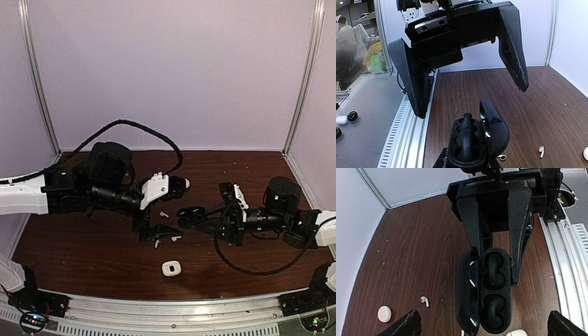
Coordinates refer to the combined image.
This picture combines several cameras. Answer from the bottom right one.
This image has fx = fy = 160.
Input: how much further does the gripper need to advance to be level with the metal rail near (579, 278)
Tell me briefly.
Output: Close to 18 cm.
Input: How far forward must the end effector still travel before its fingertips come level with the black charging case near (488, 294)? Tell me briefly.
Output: The black charging case near (488, 294) is 2 cm ahead.
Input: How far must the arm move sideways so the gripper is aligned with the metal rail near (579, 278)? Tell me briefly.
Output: Looks like 22 cm to the right.
